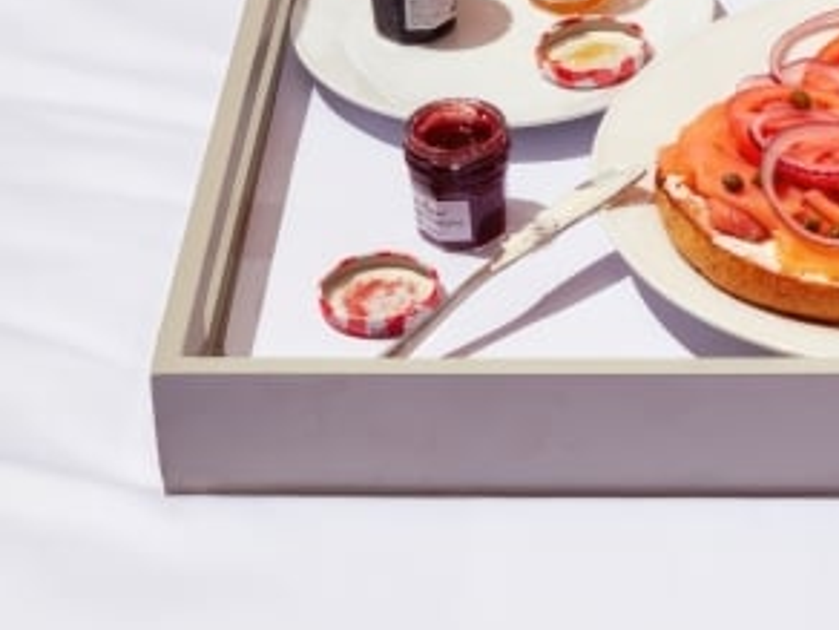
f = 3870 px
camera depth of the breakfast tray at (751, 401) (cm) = 125.3
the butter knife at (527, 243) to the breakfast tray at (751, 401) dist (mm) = 127
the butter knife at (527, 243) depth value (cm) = 134.0
